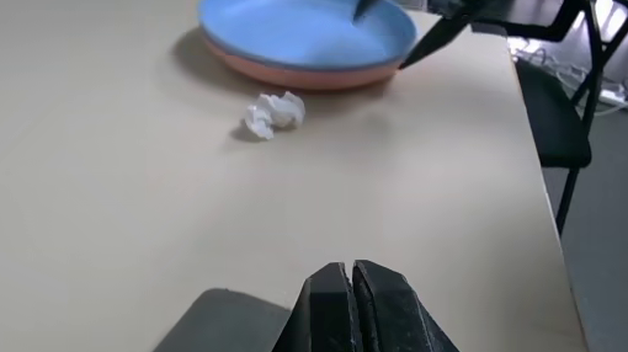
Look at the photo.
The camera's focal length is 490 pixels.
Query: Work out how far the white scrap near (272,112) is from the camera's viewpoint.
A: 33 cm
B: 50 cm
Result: A: 33 cm
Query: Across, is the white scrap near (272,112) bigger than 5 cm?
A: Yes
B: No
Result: B: No
